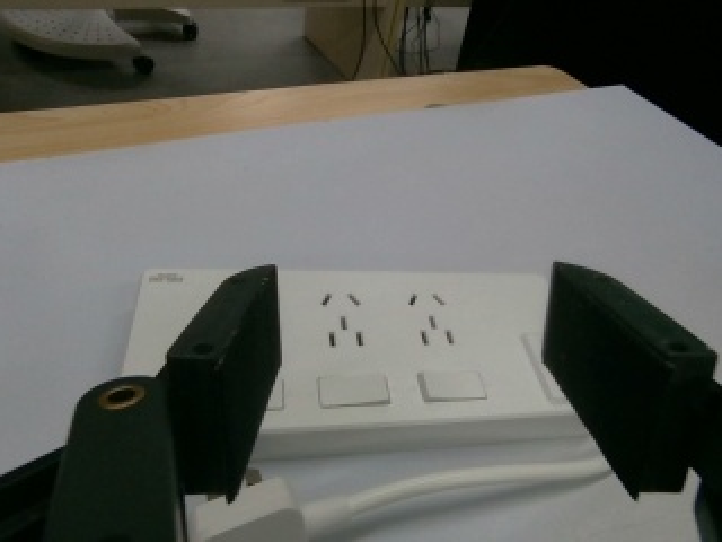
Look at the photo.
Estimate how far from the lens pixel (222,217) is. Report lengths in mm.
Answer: Close to 298 mm.
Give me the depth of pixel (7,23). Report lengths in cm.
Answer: It's roughly 152.2 cm from the lens.
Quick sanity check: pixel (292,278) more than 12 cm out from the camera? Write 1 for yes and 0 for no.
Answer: 1
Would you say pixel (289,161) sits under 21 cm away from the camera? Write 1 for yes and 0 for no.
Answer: 0
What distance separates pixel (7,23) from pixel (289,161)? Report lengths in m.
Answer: The distance is about 1.730 m.
